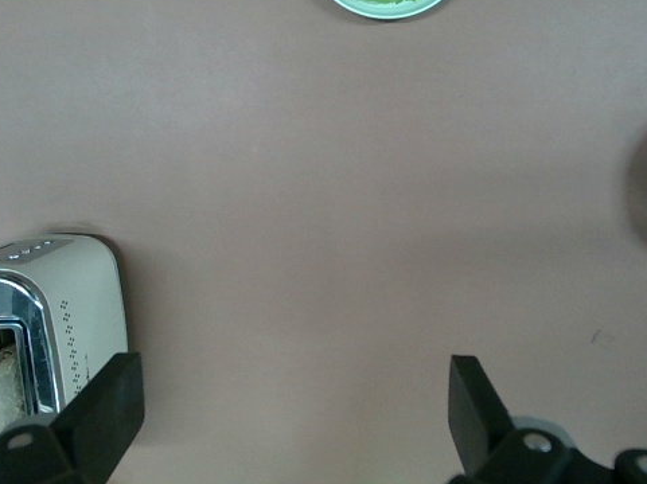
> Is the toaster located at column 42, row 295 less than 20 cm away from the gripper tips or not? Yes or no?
No.
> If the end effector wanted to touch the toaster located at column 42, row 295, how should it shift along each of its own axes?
Left 27.1 cm, down 7.1 cm, forward 33.8 cm.
